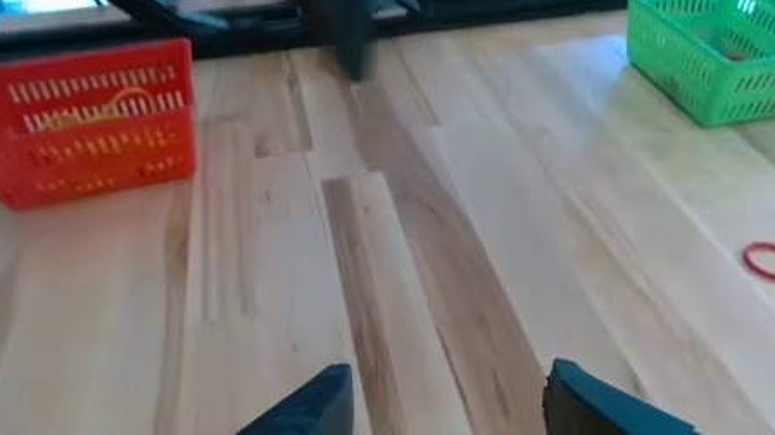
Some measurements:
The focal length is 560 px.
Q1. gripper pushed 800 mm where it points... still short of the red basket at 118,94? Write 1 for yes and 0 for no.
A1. 0

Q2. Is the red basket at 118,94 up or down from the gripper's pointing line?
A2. up

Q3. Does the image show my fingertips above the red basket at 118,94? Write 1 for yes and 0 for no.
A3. 0

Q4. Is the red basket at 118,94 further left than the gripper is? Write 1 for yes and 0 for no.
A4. 1

